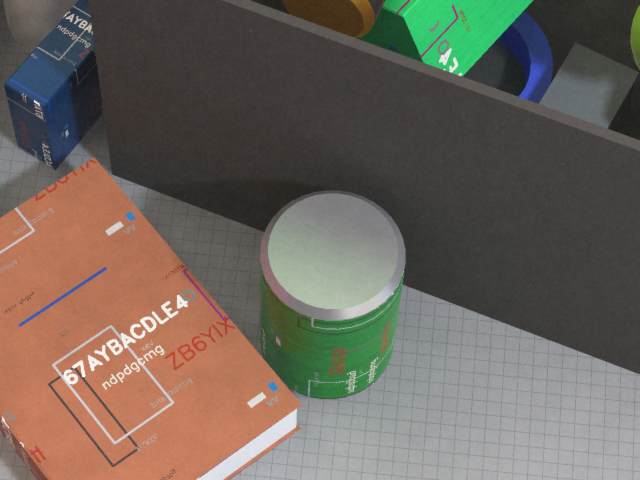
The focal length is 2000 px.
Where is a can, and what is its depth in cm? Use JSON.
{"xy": [330, 293], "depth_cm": 100.0}
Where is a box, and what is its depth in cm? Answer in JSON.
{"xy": [57, 90], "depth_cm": 109.7}
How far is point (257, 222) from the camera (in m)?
1.132
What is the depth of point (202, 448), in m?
1.041
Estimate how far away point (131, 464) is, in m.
1.035
